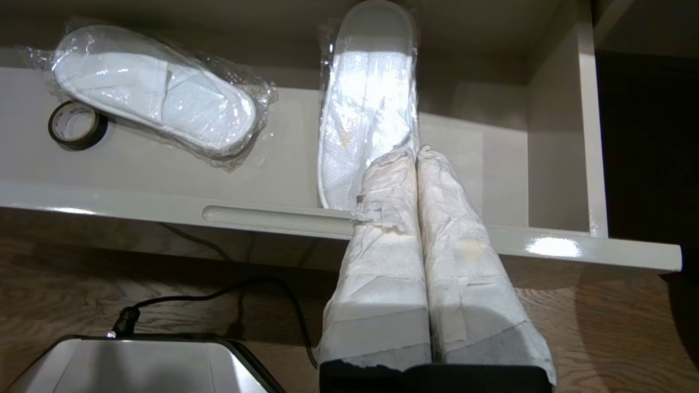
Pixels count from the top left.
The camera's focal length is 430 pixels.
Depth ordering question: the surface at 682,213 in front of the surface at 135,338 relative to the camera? no
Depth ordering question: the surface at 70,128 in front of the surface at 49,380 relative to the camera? yes
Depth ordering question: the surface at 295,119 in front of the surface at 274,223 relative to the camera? no
